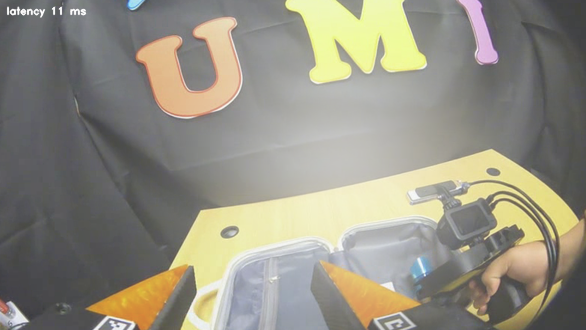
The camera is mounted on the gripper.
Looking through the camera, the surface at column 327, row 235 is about 52.4 cm away.
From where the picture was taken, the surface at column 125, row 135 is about 57.1 cm away.
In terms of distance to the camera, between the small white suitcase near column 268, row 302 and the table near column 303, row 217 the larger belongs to the table.
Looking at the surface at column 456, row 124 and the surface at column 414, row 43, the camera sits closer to the surface at column 414, row 43.
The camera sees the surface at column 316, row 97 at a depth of 58.7 cm.
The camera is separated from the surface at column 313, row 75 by 56.0 cm.
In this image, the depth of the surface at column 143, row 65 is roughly 52.0 cm.
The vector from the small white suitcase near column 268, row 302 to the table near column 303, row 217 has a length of 30.6 cm.
